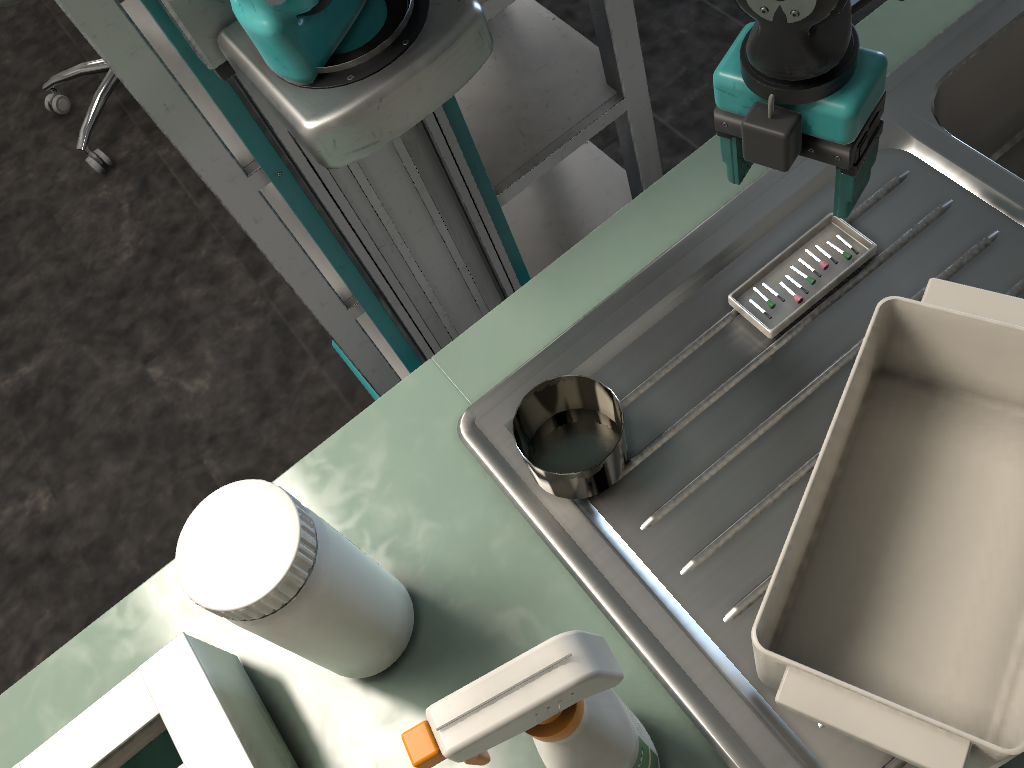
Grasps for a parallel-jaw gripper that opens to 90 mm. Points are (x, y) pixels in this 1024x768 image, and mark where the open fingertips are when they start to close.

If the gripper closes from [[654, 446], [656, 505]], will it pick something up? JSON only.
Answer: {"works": false, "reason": "misses"}

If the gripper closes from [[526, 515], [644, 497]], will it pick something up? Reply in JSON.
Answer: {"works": false, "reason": "slips"}

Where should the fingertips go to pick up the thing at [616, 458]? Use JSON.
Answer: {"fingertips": [[524, 483], [639, 461]]}

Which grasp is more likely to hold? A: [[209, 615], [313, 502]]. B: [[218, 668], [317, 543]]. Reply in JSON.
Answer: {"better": "A", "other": "finger_hits_object"}

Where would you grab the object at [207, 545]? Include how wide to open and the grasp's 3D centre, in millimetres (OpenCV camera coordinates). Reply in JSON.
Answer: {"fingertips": [[218, 623], [304, 496]], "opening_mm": 90, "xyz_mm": [-153, 107, 583]}

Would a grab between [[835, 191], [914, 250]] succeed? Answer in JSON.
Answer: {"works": false, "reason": "misses"}

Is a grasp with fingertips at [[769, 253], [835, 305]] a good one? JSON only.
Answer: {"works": true}

